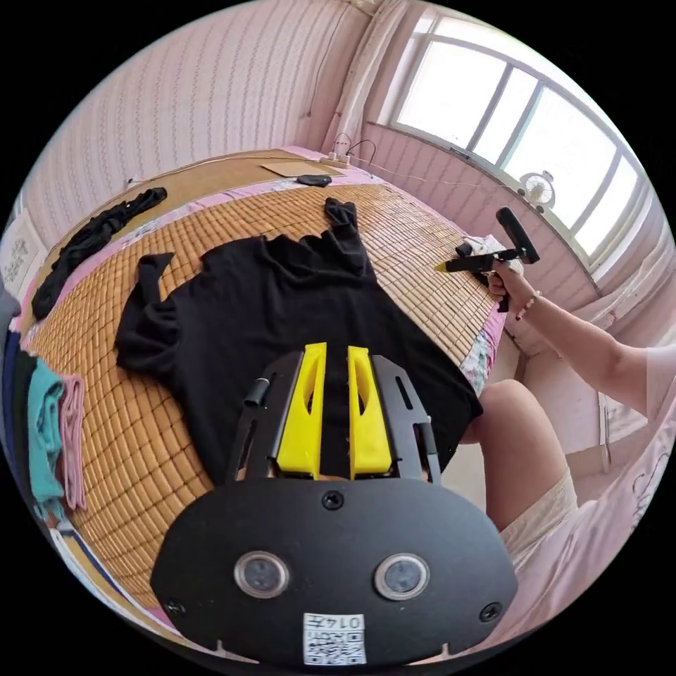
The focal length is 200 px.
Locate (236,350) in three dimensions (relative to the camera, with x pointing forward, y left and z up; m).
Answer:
(0.301, 0.173, -0.007)

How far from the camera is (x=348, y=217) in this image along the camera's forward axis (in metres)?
0.571

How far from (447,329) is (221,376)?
1.555ft

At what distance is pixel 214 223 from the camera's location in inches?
18.57

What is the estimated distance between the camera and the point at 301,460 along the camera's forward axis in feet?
0.203

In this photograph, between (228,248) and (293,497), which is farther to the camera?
(228,248)

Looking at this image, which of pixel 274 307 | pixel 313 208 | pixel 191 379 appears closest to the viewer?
pixel 191 379

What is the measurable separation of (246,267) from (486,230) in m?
1.801

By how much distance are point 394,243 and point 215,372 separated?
1.972ft

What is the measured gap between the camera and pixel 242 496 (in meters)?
0.044

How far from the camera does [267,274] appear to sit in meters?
0.376

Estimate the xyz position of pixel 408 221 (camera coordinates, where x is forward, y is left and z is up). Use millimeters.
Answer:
(707, -281, 521)

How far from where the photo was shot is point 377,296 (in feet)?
1.347

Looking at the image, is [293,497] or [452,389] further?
[452,389]

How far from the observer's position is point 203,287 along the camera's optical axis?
0.328 m

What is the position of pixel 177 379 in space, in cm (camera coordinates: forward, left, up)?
(24.8, 26.0, -5.3)

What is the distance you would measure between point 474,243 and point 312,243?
0.651 metres

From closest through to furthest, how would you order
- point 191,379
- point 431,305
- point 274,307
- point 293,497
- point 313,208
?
point 293,497 → point 191,379 → point 274,307 → point 431,305 → point 313,208

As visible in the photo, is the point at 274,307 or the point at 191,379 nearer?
the point at 191,379

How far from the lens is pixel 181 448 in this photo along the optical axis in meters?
0.214

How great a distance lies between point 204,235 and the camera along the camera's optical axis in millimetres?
436

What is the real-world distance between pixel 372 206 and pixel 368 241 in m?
0.329

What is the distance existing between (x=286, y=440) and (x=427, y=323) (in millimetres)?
424
